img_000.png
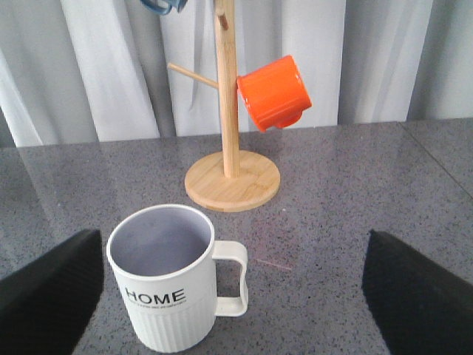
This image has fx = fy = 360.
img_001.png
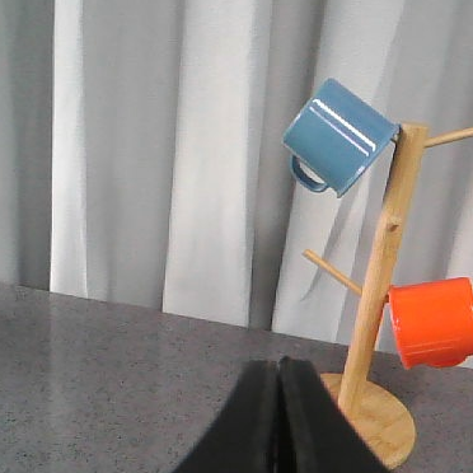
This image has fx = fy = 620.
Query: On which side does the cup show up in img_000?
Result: left
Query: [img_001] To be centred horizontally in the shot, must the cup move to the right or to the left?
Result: left
